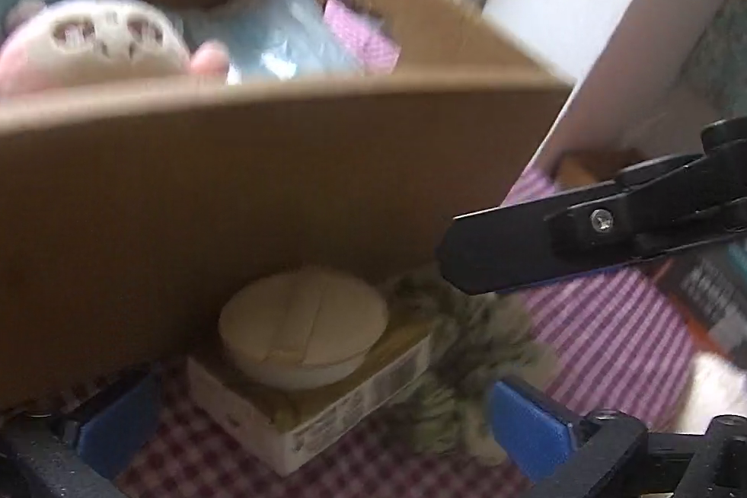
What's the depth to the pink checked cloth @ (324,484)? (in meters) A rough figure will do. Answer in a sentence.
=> In camera coordinates, the pink checked cloth @ (324,484) has a depth of 0.18 m.
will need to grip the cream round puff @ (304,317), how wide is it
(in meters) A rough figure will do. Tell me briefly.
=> Width-wise, the cream round puff @ (304,317) comes in at 0.05 m.
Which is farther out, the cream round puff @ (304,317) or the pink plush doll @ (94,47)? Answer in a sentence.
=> Of the cream round puff @ (304,317) and the pink plush doll @ (94,47), the camera is farther from the pink plush doll.
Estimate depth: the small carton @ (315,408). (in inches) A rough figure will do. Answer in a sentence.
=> The camera sees the small carton @ (315,408) at a depth of 6 in.
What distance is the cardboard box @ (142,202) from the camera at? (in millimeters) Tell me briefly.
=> The cardboard box @ (142,202) is at a depth of 129 mm.
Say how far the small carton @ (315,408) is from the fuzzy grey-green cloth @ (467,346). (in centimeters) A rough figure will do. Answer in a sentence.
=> Between the small carton @ (315,408) and the fuzzy grey-green cloth @ (467,346), the distance is 9 cm.
